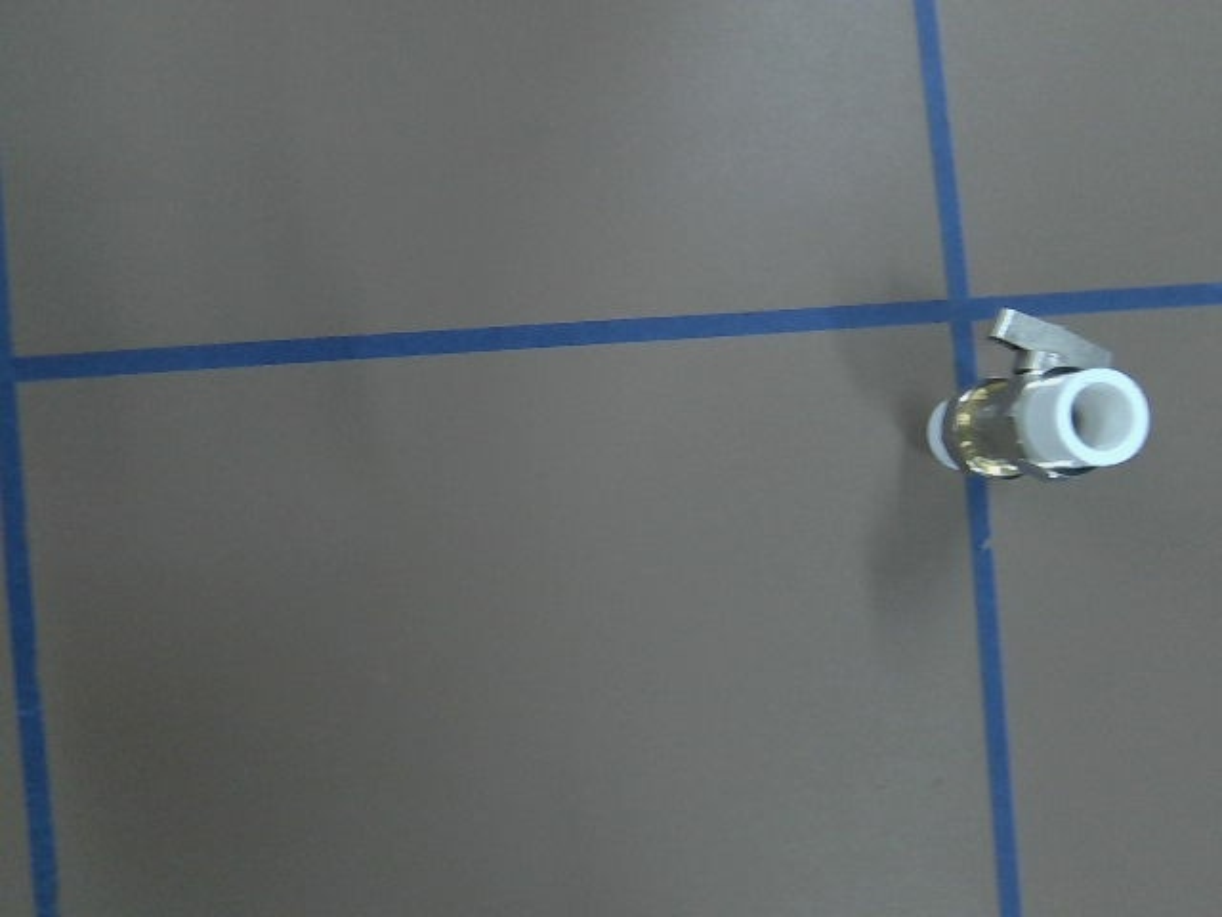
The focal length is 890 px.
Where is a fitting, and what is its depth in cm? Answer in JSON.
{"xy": [1066, 419], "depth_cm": 29.8}
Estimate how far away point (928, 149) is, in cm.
39.2
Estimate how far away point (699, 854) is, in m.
0.381
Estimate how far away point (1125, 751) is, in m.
0.396
